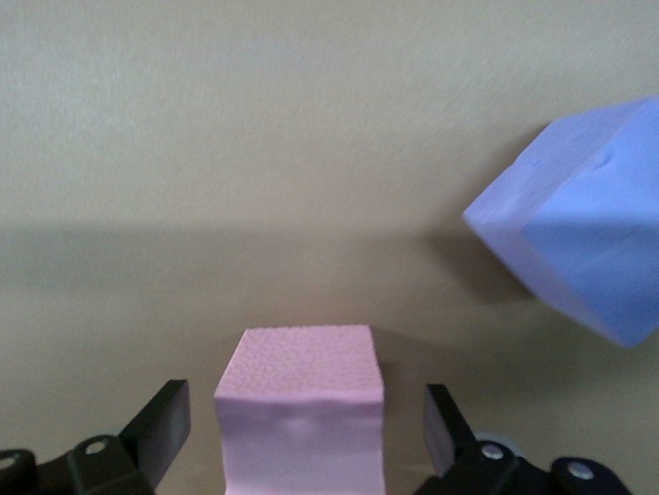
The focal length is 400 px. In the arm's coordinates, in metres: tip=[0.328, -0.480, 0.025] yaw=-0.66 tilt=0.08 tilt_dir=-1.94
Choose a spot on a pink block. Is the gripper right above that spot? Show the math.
Pink block: pixel (304, 407)
Going straight down, the gripper lands at: (307, 403)
Error right in the image ≈ 0.001 m
Error up in the image ≈ 0.015 m
Image right, in the arm's axes = (cos(yaw), sin(yaw)) = (cos(-0.66), sin(-0.66)) = (0.790, -0.613)
Image up, in the arm's axes = (-sin(yaw), cos(yaw)) = (0.613, 0.790)
Move = error right × image right + error up × image up = 0.001 × (0.790, -0.613) + 0.015 × (0.613, 0.790) = (0.010, 0.011) m
New position = tip + move = (0.328, -0.480) + (0.010, 0.011) = (0.338, -0.469) m
Length of the move = √(0.010² + 0.011²) = 0.015 m
Lined up (within 0.02 m)? 0.015 < 0.02, so yes
